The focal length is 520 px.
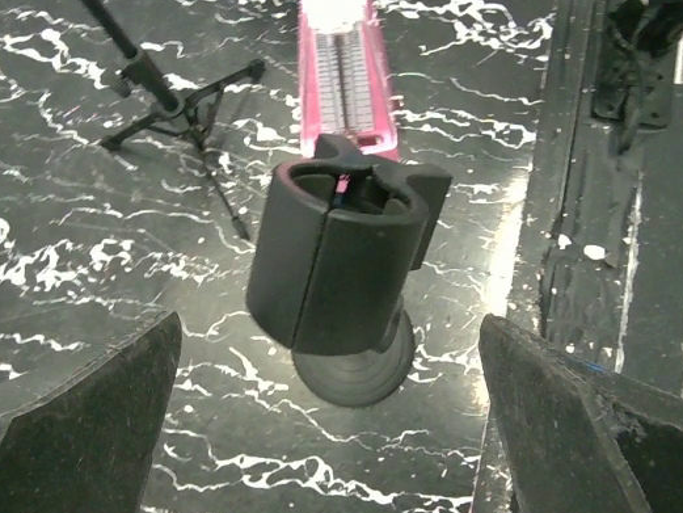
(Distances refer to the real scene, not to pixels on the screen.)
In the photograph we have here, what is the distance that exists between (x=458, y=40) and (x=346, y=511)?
45.6cm

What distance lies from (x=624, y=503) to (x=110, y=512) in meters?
0.095

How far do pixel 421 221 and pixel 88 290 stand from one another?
0.441 meters

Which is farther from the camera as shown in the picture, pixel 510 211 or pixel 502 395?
pixel 510 211

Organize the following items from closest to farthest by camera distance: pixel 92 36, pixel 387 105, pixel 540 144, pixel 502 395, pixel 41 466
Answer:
pixel 41 466 → pixel 502 395 → pixel 387 105 → pixel 540 144 → pixel 92 36

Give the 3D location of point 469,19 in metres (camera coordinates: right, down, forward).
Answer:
(0.130, -0.240, 0.522)

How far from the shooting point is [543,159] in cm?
48.9

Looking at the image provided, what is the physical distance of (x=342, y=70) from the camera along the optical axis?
34.8 centimetres

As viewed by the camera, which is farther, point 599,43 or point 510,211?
point 599,43

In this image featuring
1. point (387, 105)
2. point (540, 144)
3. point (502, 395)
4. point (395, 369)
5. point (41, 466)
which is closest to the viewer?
point (41, 466)

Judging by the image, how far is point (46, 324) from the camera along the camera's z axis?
0.482m

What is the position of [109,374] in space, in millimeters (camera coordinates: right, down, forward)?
(-47, 24, 102)

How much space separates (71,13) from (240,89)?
217mm

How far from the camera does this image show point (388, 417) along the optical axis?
0.445 meters

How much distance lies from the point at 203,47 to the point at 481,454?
478 millimetres

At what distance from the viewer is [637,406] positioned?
0.081 meters

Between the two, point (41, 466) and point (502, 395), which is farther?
point (502, 395)

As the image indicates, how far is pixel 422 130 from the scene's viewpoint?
0.499m

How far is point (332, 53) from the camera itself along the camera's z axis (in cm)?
33.3

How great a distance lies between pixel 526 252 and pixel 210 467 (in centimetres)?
34.3

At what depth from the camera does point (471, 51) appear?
0.514 m

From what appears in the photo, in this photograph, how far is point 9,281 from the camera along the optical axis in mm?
493

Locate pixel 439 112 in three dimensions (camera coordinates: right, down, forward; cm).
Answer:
(9.6, -14.0, 50.2)
